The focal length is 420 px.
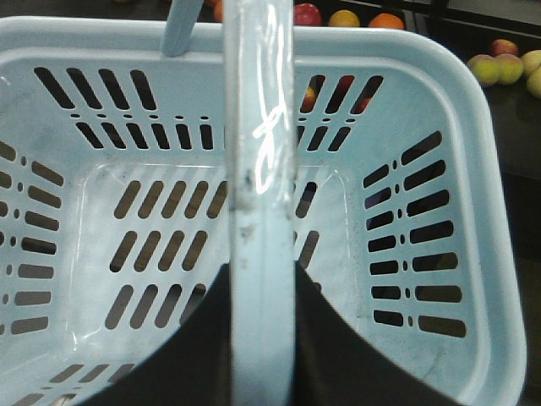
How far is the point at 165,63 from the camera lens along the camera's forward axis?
218 mm

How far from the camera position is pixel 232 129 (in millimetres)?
90

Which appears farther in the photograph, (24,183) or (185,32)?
(24,183)

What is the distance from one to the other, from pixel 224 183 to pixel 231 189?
10.33 inches

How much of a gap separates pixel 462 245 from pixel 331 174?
0.500 feet

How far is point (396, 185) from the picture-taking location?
280 mm

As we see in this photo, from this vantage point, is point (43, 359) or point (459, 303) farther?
point (43, 359)

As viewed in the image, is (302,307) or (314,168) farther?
(314,168)

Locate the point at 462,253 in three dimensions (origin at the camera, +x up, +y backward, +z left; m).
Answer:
(-0.033, -0.207, -0.100)

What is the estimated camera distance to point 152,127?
0.29m

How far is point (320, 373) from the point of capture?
2.66 inches

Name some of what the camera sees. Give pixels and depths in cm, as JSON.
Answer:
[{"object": "pale blue-white slotted plastic basket", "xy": [372, 42], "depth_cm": 21.5}, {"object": "pale blue loop handle", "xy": [261, 127], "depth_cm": 8.9}]

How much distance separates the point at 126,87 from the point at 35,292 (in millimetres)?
156

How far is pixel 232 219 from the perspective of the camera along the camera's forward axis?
86 mm

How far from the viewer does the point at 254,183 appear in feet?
0.28

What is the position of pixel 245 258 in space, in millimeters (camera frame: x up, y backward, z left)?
(-15, -84, 3)

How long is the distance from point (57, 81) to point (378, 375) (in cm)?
24.1

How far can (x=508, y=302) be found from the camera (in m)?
0.18
